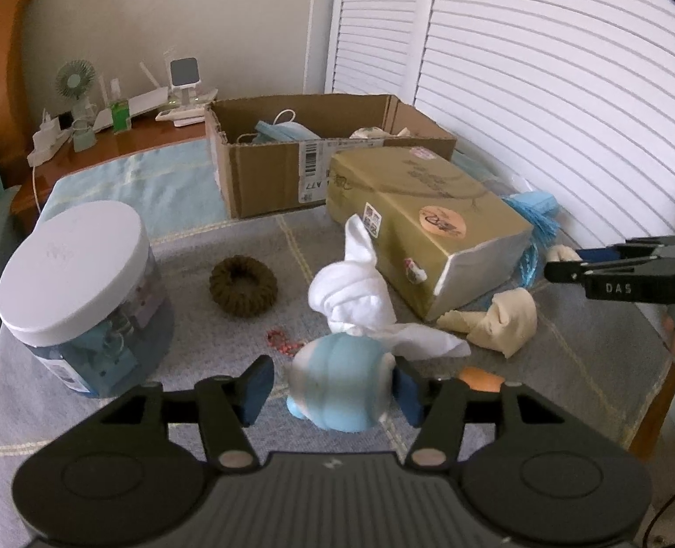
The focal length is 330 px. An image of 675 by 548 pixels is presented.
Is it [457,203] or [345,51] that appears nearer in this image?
[457,203]

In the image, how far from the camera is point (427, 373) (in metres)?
0.177

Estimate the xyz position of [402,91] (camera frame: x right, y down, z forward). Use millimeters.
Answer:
(123, -347, 541)

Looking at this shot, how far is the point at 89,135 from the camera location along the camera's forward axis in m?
0.510

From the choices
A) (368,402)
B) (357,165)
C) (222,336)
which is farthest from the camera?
(357,165)

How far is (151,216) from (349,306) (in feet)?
0.710

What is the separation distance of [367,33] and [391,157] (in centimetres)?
63.2

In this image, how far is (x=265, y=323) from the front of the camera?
0.640 ft

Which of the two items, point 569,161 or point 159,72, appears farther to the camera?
point 159,72

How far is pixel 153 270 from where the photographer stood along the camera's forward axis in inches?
7.13

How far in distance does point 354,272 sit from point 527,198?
20.9 centimetres

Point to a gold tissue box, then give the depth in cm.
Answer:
[424,219], 18.3 cm

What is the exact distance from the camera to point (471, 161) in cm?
41.0

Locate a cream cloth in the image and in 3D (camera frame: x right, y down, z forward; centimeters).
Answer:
(503, 324), at (10.0, 3.0, 17.7)

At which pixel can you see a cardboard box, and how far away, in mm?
[266,179], 246 mm

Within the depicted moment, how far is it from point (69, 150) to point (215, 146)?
1.929 ft

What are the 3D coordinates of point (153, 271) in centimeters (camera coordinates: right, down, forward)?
(-11.4, -0.2, 17.9)

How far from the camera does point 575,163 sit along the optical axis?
298 mm

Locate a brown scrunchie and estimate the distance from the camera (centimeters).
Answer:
(244,287), 20.2 centimeters

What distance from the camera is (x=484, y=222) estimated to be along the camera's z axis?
0.191m

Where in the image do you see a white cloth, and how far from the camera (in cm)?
(354,289), 15.8 cm

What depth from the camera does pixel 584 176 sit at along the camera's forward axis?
0.292 m

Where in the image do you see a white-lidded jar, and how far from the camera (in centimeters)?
[77, 271], 11.8 centimeters
